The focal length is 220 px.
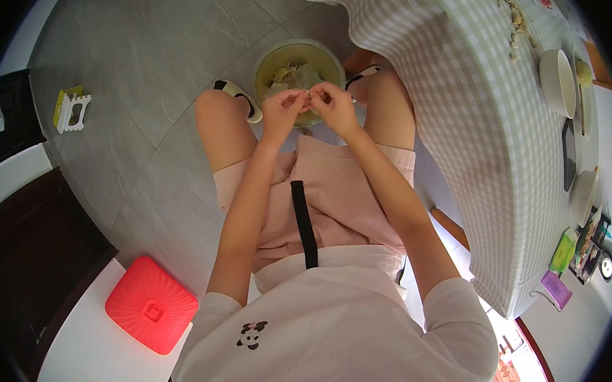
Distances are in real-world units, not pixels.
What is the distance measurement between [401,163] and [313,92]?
8.31 inches

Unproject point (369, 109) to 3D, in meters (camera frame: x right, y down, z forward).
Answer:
(0.137, -0.174, 0.424)

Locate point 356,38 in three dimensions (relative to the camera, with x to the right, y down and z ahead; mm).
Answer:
(89, -267, 300)

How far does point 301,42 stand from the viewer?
501 mm

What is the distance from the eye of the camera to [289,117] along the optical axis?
1.187 ft

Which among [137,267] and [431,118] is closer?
[431,118]

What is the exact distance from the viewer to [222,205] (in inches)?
16.75

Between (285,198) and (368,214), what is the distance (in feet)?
0.52

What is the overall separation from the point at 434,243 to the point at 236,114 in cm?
43.6

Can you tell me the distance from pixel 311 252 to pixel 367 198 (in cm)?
14.5

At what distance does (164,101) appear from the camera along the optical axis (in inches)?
29.98

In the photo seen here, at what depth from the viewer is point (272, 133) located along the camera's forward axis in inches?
14.05

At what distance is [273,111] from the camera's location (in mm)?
351

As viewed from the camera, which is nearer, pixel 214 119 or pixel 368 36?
pixel 368 36

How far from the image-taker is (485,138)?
21.9 centimetres

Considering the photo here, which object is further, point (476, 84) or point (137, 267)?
point (137, 267)

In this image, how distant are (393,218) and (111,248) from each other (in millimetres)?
1679

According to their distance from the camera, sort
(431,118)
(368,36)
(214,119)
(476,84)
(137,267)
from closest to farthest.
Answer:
(476,84) < (368,36) < (431,118) < (214,119) < (137,267)

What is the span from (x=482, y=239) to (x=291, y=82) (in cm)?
78.4

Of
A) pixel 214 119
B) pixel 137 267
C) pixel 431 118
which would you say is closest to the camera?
pixel 431 118

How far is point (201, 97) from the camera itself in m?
0.36

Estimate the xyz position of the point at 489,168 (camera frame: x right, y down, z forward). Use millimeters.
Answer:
(292, -38, 247)

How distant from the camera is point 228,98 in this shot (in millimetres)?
419
